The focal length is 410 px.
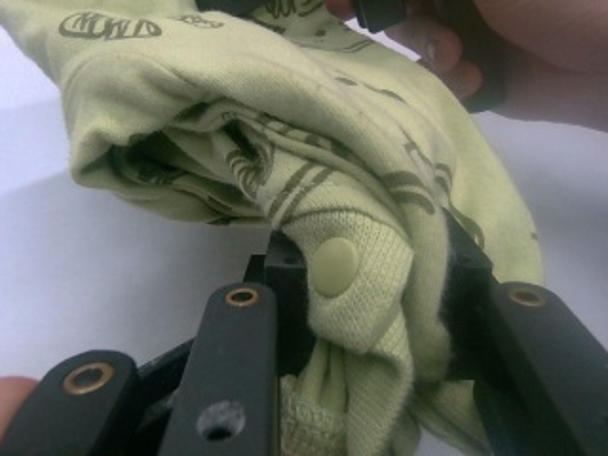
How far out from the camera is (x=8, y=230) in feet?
0.574

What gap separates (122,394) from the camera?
0.058 metres

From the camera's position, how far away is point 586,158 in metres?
0.290

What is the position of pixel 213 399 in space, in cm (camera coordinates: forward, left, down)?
(5.3, 1.2, 2.2)

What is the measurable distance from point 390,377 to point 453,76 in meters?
0.168

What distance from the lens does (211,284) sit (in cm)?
16.9

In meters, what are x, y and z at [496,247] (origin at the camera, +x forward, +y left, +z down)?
(0.098, -0.047, 0.005)

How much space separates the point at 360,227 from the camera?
0.077 m

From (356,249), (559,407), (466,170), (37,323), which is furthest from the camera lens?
(37,323)

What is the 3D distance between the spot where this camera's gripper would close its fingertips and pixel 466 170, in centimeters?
3.7

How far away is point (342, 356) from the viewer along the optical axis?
0.273 ft

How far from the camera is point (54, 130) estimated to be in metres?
0.225

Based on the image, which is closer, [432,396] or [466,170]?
[432,396]

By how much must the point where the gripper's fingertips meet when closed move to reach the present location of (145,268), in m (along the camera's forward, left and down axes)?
(0.058, 0.078, 0.015)

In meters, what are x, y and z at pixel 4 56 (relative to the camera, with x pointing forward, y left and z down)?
(0.269, 0.192, -0.111)

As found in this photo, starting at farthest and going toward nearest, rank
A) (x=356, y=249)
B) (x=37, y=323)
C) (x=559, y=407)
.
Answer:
1. (x=37, y=323)
2. (x=356, y=249)
3. (x=559, y=407)

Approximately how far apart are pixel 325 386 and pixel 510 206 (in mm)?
68

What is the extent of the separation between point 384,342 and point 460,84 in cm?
16.7

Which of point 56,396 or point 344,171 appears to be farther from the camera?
point 344,171

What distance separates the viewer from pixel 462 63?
0.193 metres

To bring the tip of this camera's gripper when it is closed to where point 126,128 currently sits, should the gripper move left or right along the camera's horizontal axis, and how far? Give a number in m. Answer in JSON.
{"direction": "left", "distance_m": 0.049}

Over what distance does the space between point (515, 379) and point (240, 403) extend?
1.66 inches

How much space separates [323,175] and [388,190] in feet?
0.044

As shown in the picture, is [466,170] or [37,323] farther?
[37,323]

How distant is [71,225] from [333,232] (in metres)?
0.148

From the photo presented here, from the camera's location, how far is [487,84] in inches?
8.06

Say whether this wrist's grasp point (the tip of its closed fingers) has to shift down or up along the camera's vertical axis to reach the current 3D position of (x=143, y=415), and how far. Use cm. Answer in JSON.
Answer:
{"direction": "down", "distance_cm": 2.7}
